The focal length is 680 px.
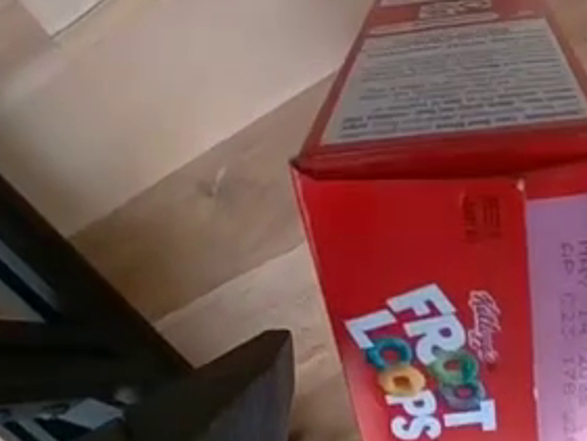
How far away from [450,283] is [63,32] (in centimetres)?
16.6

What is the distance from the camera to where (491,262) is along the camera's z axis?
0.293 ft

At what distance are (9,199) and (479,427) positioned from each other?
0.192 meters

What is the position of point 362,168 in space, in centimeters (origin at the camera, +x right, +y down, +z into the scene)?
(0.9, -0.7, 8.9)

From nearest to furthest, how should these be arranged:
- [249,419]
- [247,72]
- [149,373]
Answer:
[249,419], [247,72], [149,373]

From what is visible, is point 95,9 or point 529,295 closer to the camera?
point 529,295

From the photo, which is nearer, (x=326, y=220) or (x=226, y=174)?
(x=326, y=220)

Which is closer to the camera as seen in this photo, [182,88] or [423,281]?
[423,281]

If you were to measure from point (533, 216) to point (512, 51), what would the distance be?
0.044 metres

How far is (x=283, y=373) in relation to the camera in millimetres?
98

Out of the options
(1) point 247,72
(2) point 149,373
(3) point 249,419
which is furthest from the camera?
(2) point 149,373

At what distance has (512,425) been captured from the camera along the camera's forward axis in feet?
0.336

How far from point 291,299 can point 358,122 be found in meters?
0.159

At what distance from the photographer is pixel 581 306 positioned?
9.0 centimetres

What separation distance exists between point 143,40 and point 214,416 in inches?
6.30

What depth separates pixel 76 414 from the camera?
24.3 cm

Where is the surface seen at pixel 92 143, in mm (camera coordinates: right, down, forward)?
(-63, -25, 235)

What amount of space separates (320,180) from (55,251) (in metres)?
0.184

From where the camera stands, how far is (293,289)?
0.816 feet

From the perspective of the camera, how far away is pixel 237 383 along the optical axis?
85 millimetres

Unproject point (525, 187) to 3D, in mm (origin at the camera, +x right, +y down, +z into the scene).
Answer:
(30, -4, 84)

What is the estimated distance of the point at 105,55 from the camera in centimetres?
21.9

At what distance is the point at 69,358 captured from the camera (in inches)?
9.39
